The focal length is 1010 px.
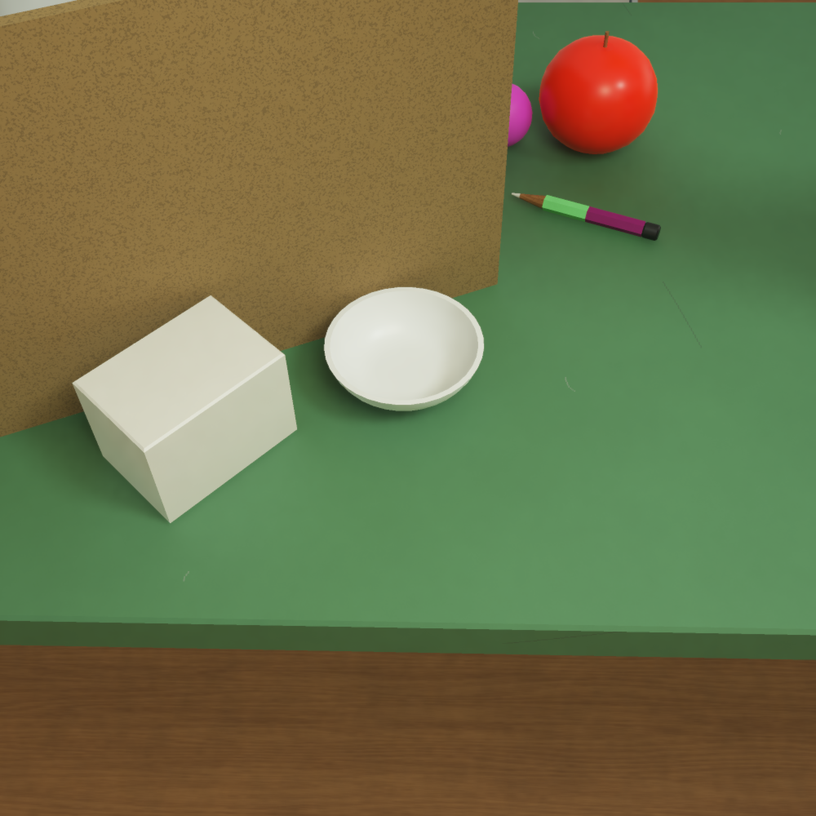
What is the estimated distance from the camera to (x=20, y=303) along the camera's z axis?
48.0 cm

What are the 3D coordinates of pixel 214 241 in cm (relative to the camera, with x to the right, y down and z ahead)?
(-9.6, -8.2, 49.8)

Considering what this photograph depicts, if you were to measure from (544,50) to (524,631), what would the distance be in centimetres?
48.2

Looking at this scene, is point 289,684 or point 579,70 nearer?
point 579,70

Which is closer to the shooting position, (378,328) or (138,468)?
(138,468)

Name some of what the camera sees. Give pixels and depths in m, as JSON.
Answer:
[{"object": "bowl", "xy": [404, 348], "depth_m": 0.569}]

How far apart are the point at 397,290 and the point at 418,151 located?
0.087 m

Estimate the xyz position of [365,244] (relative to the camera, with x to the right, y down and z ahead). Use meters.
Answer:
(-0.022, -0.088, 0.539)

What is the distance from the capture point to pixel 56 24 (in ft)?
1.283

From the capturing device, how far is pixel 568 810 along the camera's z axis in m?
1.244

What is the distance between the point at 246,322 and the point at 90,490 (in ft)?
0.395

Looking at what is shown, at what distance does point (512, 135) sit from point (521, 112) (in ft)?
0.051

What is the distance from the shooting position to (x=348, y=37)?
0.445 meters

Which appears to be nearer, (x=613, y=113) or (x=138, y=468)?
(x=138, y=468)

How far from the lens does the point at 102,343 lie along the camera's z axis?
1.700 ft

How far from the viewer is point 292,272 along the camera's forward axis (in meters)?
0.533

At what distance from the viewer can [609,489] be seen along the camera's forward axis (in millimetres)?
511

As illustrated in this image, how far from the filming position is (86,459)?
528 millimetres
